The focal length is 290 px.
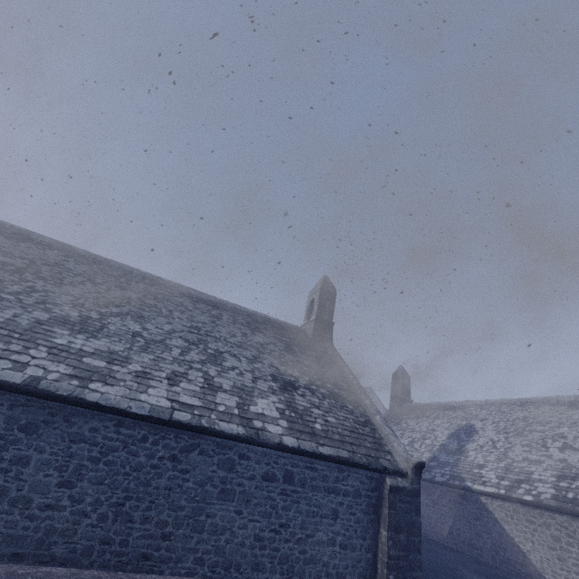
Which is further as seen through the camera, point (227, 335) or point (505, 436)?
point (505, 436)

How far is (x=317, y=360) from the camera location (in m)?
13.9

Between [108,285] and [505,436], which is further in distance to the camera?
[505,436]

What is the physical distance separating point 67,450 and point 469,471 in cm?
1947

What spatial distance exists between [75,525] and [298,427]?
5550mm

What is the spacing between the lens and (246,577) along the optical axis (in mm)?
6676

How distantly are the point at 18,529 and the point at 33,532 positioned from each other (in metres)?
0.25

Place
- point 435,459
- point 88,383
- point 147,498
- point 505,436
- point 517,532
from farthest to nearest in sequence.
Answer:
1. point 435,459
2. point 505,436
3. point 517,532
4. point 88,383
5. point 147,498

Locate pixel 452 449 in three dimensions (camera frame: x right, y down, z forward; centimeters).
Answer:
(1078, 1054, 1911)

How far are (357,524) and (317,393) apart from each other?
404 cm

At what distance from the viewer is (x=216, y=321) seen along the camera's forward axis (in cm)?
1296

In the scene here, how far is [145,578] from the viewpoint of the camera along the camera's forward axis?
5.84m

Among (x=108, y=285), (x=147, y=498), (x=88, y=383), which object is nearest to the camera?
(x=147, y=498)

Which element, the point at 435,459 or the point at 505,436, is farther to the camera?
the point at 435,459

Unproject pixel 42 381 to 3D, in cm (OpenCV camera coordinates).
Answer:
(-552, 205, 648)

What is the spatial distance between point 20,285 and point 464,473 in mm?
22643

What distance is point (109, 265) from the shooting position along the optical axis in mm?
13852

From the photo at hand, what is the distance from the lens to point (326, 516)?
787cm

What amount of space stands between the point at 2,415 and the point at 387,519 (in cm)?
981

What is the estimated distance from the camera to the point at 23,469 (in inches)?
231

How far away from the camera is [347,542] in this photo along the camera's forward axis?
25.7 feet

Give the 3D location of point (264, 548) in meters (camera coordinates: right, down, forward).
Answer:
(-0.60, 6.29, 7.02)

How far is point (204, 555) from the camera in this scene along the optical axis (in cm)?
652
